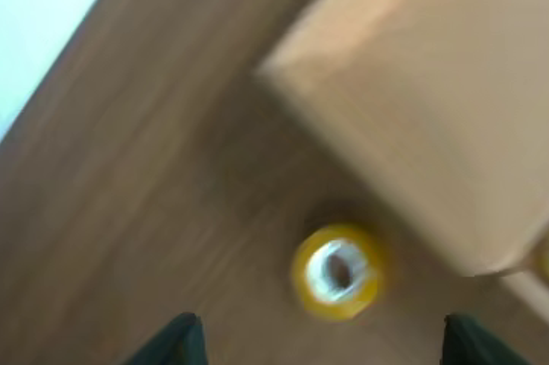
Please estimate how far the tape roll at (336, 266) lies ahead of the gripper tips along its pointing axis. 18.3cm
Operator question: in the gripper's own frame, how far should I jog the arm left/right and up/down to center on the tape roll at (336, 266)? Right 0.5cm, down 12.6cm
